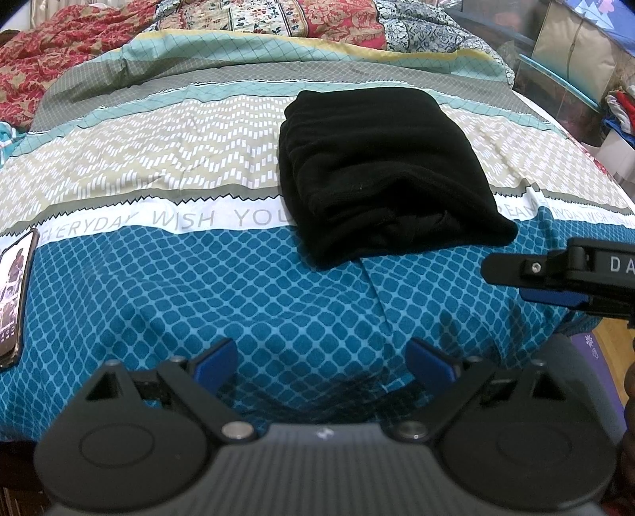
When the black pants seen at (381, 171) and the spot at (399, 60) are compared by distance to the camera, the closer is the black pants seen at (381, 171).
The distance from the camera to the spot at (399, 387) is 7.5 inches.
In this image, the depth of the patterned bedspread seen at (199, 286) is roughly 7.9 inches.
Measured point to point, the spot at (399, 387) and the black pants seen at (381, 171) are 6.0 inches apart.
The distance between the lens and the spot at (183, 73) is 19.3 inches.
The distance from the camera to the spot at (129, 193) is 9.9 inches.
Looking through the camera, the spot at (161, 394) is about 3.1 inches away.
